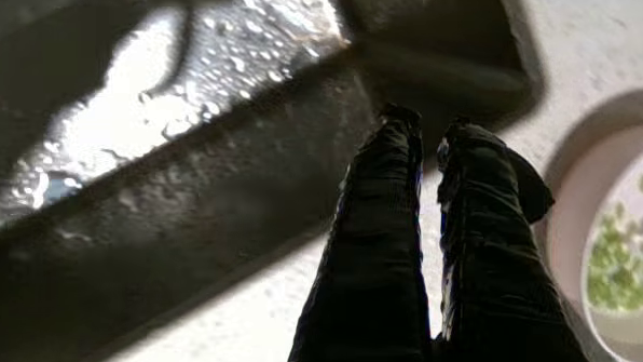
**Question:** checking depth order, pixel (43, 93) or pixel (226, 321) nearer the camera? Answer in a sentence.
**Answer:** The closer one is pixel (226, 321).

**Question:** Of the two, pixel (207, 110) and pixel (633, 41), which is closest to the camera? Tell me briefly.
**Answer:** Going with pixel (633, 41).

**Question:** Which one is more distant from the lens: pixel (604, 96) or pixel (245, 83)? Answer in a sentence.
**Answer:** Pixel (245, 83) sits farther back.

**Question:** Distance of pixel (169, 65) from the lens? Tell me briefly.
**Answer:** Estimated at 0.493 m.

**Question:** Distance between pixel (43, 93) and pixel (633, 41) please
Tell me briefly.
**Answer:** Best guess: 0.366 m.

